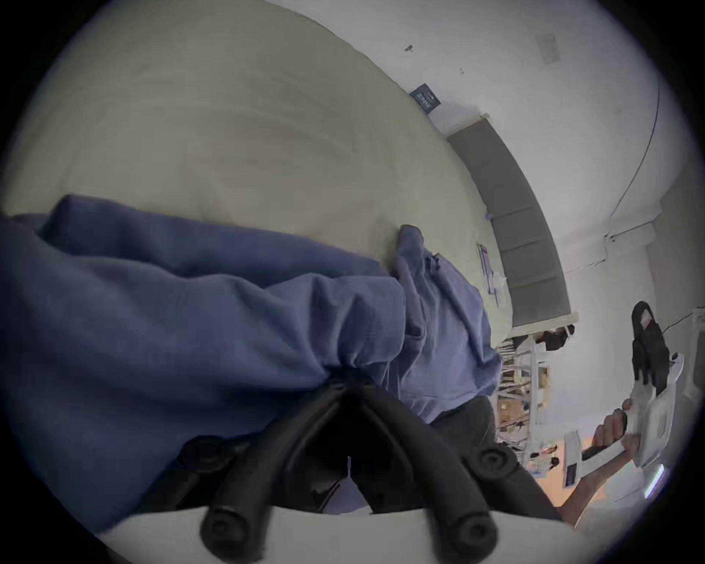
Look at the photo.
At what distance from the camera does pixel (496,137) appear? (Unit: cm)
76.4 cm from the camera.
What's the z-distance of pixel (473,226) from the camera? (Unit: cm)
The depth is 55.0 cm.
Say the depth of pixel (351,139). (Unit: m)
0.184 m or so.
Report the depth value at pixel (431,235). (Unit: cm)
I'd say 27.1 cm.
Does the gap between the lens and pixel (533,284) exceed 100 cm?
nope
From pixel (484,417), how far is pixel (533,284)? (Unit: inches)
Roughly 27.7 in.
